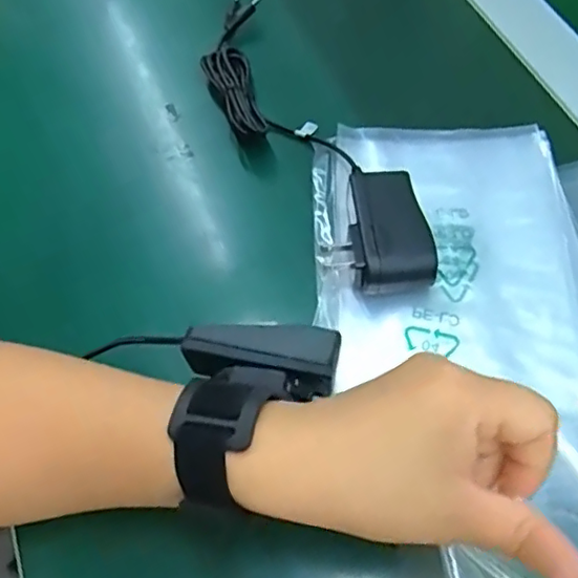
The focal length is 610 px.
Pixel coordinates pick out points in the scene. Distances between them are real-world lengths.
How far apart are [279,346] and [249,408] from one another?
4.9 cm

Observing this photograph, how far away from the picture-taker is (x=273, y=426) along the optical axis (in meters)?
0.234

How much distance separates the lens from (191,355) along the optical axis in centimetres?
27.8

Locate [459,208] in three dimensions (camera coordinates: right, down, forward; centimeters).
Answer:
(10.6, -5.0, 38.2)

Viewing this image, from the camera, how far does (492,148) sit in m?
0.401

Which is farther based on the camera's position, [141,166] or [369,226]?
[141,166]

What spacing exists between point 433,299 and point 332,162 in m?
0.115

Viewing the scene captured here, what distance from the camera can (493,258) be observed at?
36.2cm

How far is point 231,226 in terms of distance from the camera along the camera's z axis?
0.671 meters

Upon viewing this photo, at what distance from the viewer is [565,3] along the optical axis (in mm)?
2200

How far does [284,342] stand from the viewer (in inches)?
11.02

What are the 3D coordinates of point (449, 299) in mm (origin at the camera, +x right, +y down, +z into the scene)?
(92, 6, 351)

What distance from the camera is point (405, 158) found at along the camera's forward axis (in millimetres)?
400

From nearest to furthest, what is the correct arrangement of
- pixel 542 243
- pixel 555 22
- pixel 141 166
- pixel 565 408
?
pixel 565 408 < pixel 542 243 < pixel 555 22 < pixel 141 166

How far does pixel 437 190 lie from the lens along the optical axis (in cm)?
38.6

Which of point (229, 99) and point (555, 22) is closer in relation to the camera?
point (229, 99)

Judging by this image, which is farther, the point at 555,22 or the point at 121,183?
the point at 121,183

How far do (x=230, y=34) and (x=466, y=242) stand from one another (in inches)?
9.52

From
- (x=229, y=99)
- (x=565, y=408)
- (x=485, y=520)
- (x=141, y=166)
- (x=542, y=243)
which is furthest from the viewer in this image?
(x=141, y=166)

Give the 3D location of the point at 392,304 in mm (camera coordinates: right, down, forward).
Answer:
(60, 9, 352)

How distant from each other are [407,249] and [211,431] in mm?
159

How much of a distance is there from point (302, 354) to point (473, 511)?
9.7 cm

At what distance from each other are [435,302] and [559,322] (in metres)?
0.068
